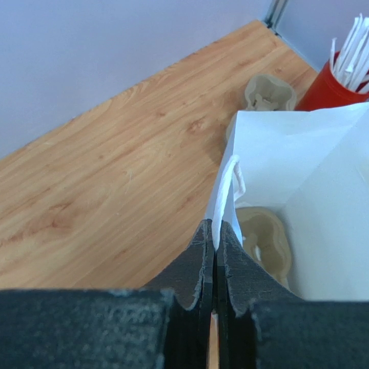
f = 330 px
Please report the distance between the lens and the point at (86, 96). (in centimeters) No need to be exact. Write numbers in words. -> sixty-three centimetres
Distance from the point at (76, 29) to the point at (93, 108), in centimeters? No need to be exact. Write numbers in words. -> eighteen centimetres
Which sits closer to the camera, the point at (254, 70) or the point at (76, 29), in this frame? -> the point at (76, 29)
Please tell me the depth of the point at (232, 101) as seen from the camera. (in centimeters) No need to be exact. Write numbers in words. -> seventy-two centimetres
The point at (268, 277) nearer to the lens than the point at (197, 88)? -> yes
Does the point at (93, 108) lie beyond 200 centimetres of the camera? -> no
